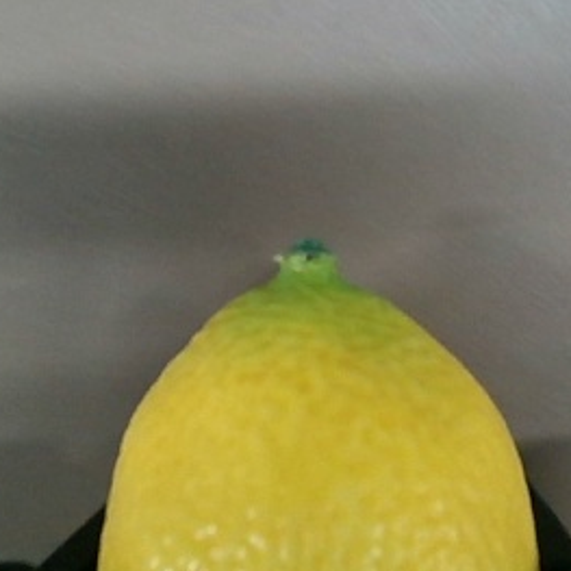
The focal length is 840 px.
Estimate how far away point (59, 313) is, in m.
0.16
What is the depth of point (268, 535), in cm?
9.5
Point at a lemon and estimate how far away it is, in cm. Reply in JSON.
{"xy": [320, 517], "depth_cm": 9.5}
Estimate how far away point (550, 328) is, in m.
0.16
